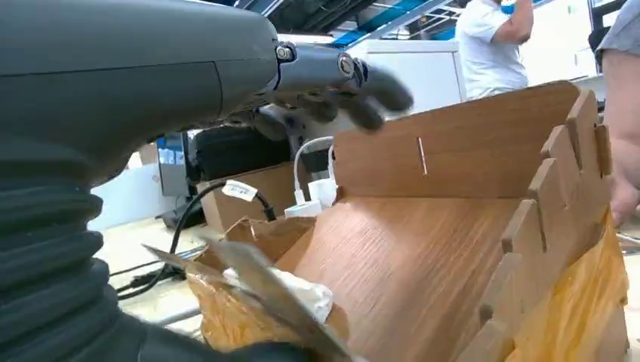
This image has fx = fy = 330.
Less than 10 centimetres between the lens and the surface at 487,268? (yes/no)
=> no
Less than 10 centimetres between the lens and the surface at 532,165? (yes/no)
=> no
Less than 11 centimetres between the lens and the surface at 258,321? (yes/no)
=> no
Less than 9.3 centimetres between the lens and the surface at 380,309? (yes/no)
=> no
Less than 13 centimetres between the lens and the surface at 356,305? (yes/no)
=> no
